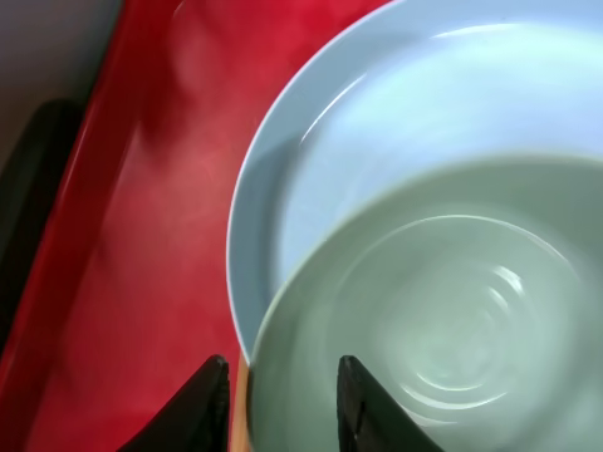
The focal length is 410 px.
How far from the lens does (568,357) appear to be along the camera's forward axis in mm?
143

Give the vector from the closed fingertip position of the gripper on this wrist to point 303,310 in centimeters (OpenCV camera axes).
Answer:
(0.5, -0.3, 5.6)

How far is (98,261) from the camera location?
17.9cm

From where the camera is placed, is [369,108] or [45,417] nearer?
[369,108]

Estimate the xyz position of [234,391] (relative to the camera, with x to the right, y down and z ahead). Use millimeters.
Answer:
(-27, 66, 162)

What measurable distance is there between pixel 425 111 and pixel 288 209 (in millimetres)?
62

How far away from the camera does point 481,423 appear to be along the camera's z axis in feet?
0.481

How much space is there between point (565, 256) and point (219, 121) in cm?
14.1

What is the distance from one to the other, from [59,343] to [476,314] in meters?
0.177

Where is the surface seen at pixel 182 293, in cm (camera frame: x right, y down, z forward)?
(-5.0, 2.8, 17.0)

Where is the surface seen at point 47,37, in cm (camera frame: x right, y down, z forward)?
(-9.9, -7.4, 15.2)

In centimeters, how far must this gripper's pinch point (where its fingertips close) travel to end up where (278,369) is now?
5.3

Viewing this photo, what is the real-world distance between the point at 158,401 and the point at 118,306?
0.144 ft

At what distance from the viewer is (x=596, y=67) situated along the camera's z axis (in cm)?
13.6

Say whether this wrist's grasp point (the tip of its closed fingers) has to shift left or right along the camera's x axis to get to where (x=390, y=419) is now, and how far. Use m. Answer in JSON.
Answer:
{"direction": "right", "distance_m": 0.018}

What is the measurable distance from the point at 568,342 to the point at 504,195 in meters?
0.055

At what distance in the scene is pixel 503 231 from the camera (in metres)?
0.147

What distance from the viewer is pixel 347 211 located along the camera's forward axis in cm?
15.7

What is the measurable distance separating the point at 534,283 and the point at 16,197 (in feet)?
0.674

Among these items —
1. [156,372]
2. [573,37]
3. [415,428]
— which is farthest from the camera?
[156,372]

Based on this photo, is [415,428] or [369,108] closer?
[415,428]

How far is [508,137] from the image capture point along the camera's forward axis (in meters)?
0.146

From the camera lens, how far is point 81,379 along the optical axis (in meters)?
0.176

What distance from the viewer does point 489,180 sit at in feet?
0.478

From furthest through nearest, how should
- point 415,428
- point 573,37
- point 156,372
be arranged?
point 156,372
point 573,37
point 415,428

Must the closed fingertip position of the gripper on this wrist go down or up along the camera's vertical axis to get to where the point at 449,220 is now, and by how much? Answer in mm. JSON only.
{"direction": "up", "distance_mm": 37}

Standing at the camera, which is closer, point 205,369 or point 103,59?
point 205,369
